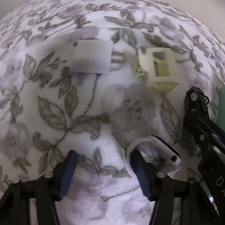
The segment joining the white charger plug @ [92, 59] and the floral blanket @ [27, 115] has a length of 10.6 centimetres.
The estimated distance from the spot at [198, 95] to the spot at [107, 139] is 11.6 centimetres.
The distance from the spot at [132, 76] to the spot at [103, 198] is 14.8 centimetres.
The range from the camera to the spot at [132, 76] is 13.7 centimetres.
